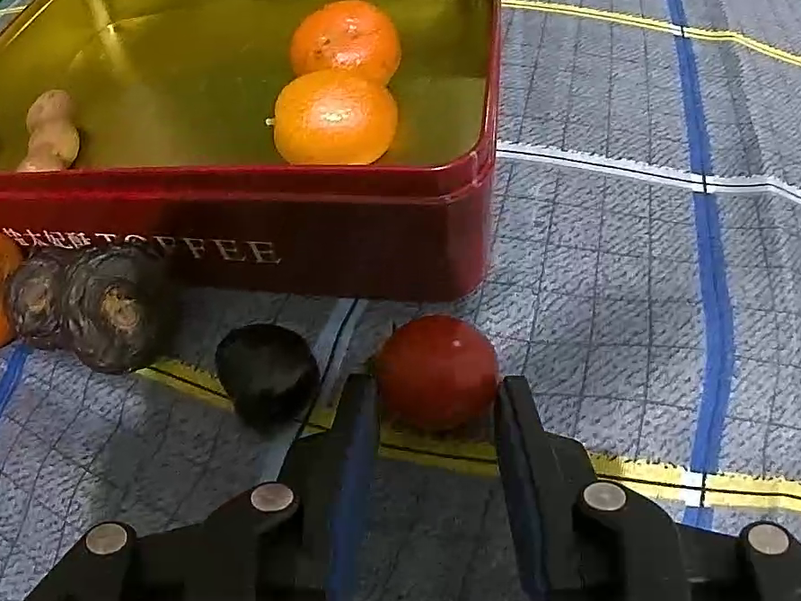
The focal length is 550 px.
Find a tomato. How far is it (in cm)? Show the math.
Location: (436, 369)
Edges: (421, 317), (453, 433)
Size in pixels = sqrt((453 - 421)^2 + (433 - 317)^2) = 120 px
Actual size: about 2.7 cm
Distance from the camera = focal length * actual size / size in pixels = 550 * 2.7 / 120 = 12.4 cm
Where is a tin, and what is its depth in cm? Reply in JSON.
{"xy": [259, 243], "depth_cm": 14.1}
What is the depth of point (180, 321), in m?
0.154
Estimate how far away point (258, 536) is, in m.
0.068
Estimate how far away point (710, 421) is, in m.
0.128
